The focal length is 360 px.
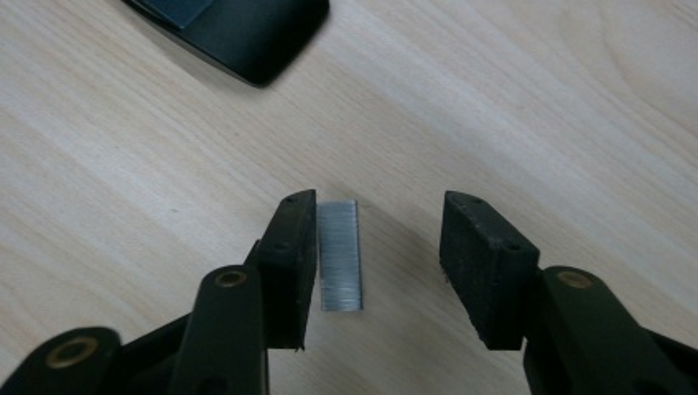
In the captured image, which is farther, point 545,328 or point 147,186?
point 147,186

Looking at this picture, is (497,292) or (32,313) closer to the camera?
(497,292)

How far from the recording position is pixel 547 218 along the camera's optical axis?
0.384 ft

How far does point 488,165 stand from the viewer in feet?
0.389

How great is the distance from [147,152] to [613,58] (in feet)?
0.528

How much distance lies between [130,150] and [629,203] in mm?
169

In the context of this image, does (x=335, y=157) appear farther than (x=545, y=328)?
Yes

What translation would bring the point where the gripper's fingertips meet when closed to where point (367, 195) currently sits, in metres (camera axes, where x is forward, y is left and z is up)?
(0.008, 0.002, 0.007)

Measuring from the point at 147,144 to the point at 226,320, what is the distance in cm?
9.3

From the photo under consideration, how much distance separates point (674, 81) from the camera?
117 millimetres

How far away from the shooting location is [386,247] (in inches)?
4.69

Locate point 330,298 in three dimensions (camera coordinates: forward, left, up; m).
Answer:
(0.116, 0.006, -0.033)

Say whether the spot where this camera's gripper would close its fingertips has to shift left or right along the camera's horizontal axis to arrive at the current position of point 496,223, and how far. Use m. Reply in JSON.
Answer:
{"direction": "right", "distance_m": 0.023}

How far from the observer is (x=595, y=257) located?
0.381 ft

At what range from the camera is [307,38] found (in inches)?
4.68

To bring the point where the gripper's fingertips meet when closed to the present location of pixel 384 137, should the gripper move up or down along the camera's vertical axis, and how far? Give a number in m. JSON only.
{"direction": "up", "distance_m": 0.027}

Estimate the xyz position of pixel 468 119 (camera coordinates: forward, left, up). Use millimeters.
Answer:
(119, -40, 26)

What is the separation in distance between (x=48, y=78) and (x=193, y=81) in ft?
0.174

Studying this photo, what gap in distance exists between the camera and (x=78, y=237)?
12.4 cm

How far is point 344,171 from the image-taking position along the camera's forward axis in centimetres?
12.1

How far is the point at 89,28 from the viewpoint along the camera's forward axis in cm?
12.6

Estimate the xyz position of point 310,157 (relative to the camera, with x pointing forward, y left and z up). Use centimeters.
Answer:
(12.1, 1.3, 1.3)

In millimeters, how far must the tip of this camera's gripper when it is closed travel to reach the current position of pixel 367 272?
20

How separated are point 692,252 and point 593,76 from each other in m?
0.065

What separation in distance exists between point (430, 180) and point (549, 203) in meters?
0.040
